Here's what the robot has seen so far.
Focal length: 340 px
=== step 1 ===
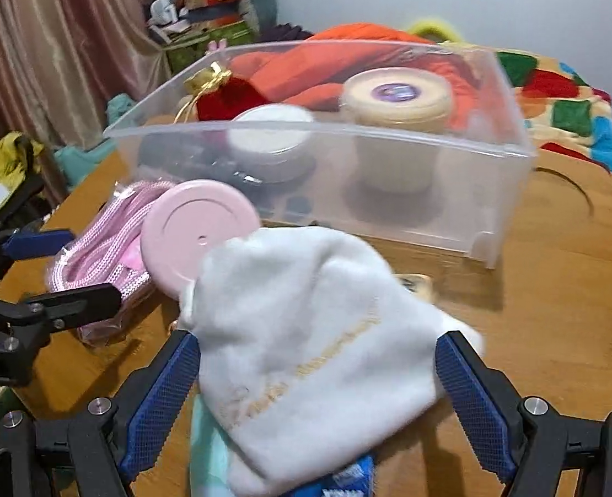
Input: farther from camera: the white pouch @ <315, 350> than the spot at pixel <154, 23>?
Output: No
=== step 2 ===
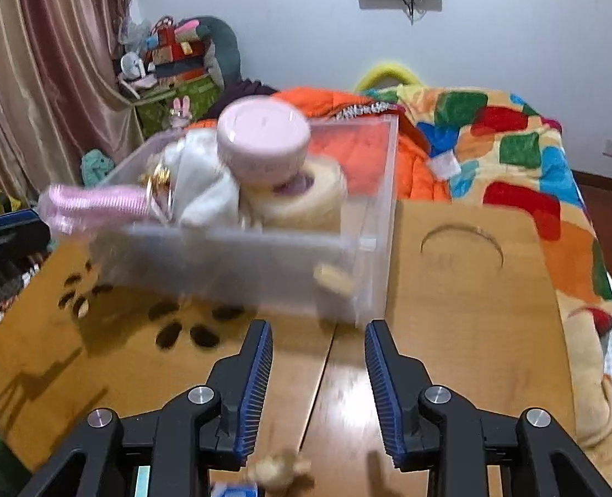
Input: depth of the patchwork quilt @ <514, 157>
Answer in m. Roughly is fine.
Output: About 0.6 m
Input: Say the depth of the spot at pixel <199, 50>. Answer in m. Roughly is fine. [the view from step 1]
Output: About 1.5 m
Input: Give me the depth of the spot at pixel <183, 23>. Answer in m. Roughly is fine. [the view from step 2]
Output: About 1.6 m
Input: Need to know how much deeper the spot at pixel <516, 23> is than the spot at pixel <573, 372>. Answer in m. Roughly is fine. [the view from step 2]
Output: About 0.9 m
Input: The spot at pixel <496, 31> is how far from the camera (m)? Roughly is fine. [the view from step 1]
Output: About 1.2 m
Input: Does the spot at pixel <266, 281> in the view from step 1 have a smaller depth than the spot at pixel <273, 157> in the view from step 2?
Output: Yes
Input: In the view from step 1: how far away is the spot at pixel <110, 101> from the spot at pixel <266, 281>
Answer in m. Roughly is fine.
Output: About 2.0 m
